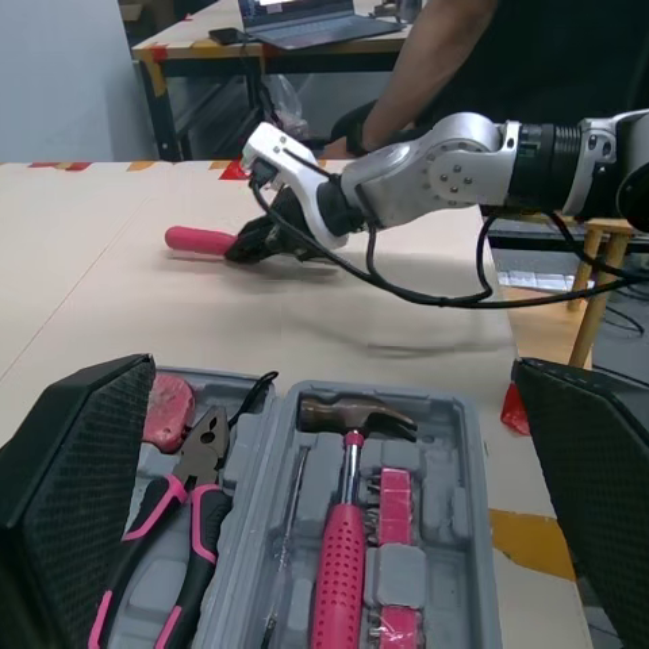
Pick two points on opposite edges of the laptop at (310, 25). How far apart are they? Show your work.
Actual span: about 34.3 cm
Endpoints: (244, 25), (400, 25)
Apparent span = 400 - 244 = 156 px
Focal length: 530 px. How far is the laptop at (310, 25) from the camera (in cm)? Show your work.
Depth = focal length * actual span / apparent span = 530 * 34.3 / 156 = 116.5 cm
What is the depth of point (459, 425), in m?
0.34
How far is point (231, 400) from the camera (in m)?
0.37
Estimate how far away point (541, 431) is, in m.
0.09
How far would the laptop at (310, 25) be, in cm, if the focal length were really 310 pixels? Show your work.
Depth = focal length * actual span / apparent span = 310 * 34.3 / 156 = 68.2 cm
